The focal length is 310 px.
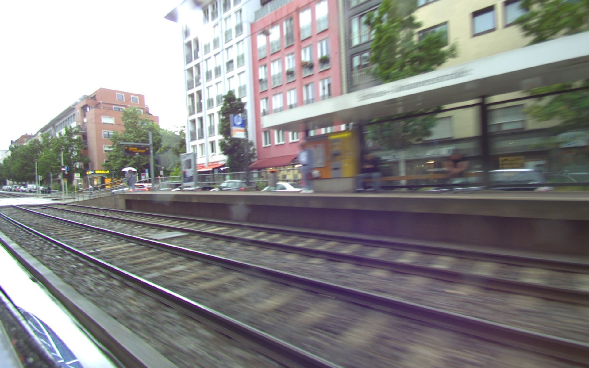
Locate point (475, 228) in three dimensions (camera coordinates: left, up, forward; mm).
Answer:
(-4157, -994, 6855)

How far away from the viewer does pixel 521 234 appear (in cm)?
631

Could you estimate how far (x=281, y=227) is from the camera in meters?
8.94

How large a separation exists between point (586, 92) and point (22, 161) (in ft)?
335

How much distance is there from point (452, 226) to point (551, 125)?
894 cm

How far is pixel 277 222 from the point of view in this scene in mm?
10849

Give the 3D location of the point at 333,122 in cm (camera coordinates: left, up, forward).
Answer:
(-160, 214, 1114)

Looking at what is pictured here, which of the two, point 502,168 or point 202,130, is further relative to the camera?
point 202,130

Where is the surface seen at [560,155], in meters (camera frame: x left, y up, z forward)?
(-13.07, 1.30, 14.80)

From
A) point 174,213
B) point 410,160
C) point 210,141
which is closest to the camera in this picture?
point 174,213

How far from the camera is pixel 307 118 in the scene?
10.2 meters

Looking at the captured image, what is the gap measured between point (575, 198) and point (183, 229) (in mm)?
9432

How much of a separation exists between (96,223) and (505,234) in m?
13.7

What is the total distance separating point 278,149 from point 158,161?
41671 millimetres

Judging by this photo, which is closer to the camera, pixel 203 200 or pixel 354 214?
pixel 354 214

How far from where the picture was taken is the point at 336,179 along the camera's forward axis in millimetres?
10779

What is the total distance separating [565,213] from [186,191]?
594 inches

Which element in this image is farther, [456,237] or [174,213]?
[174,213]

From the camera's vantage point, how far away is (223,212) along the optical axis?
13.1 m

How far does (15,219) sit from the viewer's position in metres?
16.1

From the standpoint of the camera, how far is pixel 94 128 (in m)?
58.7

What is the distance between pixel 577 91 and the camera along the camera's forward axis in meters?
10.7

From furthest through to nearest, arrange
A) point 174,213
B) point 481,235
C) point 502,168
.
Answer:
point 174,213
point 502,168
point 481,235
